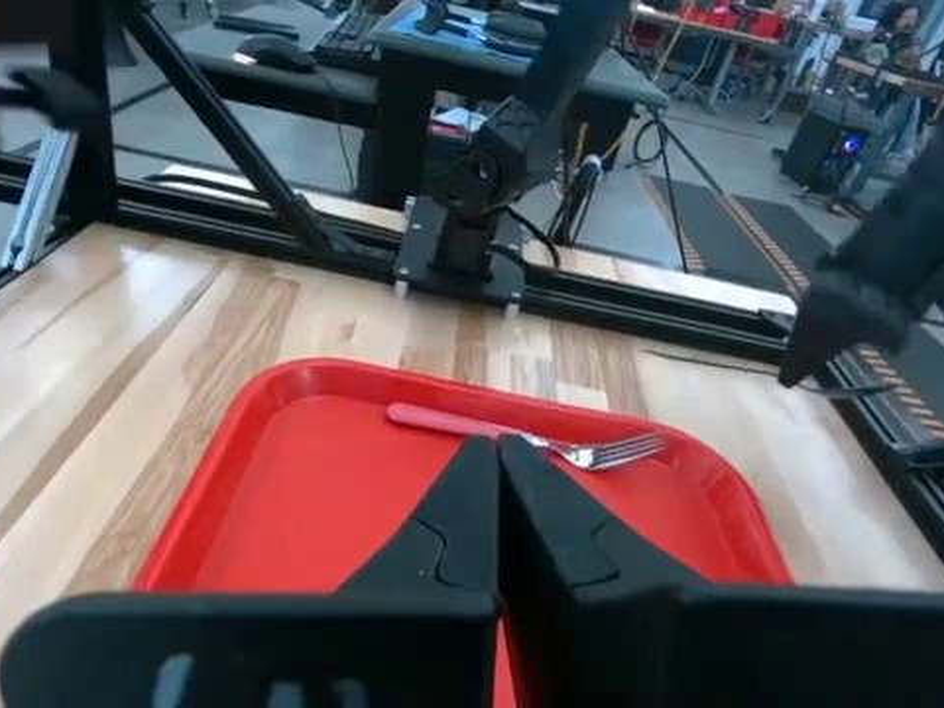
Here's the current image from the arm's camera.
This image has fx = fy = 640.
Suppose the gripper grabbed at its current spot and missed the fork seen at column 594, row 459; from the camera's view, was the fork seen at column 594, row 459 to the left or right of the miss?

right

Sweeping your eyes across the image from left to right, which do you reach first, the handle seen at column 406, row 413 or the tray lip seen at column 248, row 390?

the tray lip

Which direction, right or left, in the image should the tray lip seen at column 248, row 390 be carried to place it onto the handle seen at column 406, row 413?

right

